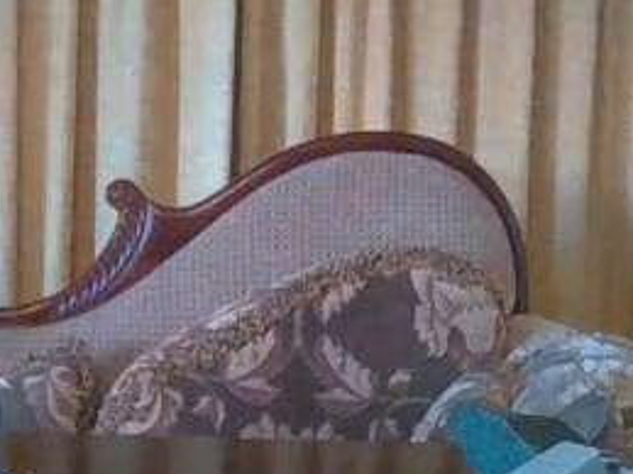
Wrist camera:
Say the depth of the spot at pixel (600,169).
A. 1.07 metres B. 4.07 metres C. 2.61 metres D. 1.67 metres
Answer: C
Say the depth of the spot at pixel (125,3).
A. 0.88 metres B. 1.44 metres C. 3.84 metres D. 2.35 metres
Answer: D
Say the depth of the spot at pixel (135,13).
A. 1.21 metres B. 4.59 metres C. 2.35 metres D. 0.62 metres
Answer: C
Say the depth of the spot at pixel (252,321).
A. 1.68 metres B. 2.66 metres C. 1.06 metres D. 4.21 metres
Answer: A
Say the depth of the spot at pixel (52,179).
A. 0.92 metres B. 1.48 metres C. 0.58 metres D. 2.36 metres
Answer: D
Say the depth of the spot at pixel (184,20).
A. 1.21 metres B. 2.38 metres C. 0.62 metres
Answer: B
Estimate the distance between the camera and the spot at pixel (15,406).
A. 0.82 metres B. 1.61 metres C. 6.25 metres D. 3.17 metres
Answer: B
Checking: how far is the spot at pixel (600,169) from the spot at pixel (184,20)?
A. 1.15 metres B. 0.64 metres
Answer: A
